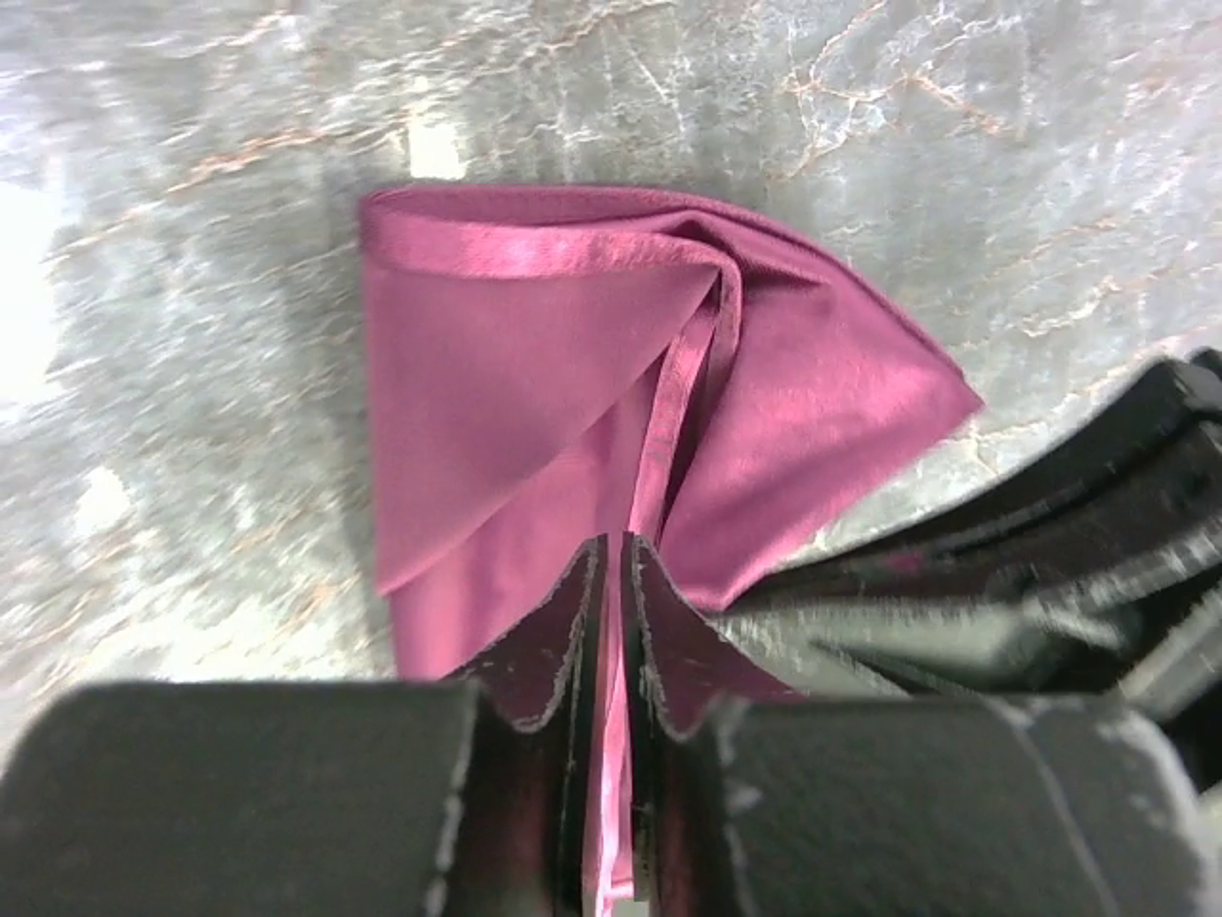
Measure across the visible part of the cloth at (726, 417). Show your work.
Actual size: about 13.5 cm
Endpoints: (370, 434), (977, 406)
Size in pixels = sqrt((977 - 370)^2 + (434 - 406)^2) = 608 px
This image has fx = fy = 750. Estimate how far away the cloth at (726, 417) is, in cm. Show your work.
Depth = focal length * actual size / size in pixels = 750 * 13.5 / 608 = 16.7 cm
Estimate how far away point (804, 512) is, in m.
0.170
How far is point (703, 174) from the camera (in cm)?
16.9
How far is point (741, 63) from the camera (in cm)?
16.2
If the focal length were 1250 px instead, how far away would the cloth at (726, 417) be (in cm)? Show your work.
Depth = focal length * actual size / size in pixels = 1250 * 13.5 / 608 = 27.8 cm
